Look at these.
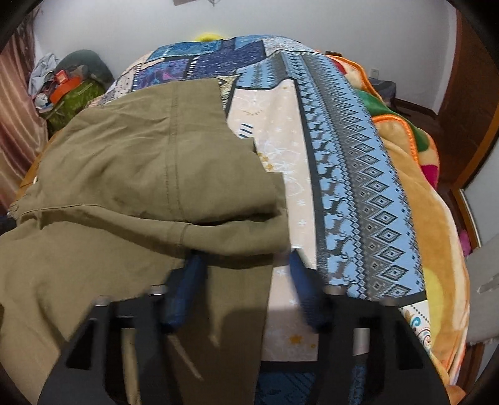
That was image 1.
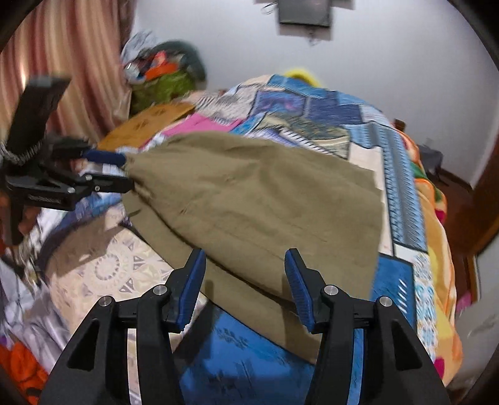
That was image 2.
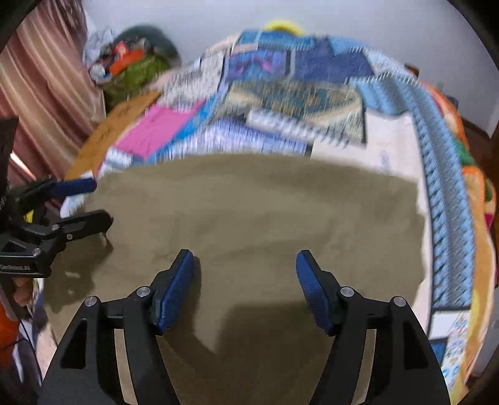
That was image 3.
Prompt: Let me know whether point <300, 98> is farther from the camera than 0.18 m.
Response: Yes.

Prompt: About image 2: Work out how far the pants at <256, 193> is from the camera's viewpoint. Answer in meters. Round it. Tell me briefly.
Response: 0.21 m from the camera.

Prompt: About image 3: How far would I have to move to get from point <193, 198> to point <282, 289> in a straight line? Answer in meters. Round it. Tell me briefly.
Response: 0.10 m or so.

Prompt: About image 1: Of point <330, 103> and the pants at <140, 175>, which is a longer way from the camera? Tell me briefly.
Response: That's point <330, 103>.

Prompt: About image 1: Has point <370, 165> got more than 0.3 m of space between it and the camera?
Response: No.

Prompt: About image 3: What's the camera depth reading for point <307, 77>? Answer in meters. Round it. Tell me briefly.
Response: Approximately 0.34 m.

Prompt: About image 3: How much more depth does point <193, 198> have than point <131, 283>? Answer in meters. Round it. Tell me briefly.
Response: The gap is 0.04 m.

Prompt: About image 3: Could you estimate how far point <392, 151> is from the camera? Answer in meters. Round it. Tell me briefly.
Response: Approximately 0.19 m.

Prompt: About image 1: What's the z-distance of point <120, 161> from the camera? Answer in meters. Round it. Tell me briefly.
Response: That's 0.12 m.

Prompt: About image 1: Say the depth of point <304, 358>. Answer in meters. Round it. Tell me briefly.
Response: I'd estimate 0.08 m.

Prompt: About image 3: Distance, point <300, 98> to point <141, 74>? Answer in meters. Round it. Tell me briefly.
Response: ~1.45 m

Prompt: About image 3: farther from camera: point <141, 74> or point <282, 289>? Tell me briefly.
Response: Point <141, 74> sits farther back.

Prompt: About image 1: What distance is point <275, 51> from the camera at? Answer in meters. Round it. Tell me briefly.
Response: 0.28 m or so.

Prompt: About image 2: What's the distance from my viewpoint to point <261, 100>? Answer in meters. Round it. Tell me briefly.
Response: The camera is 0.67 m from point <261, 100>.

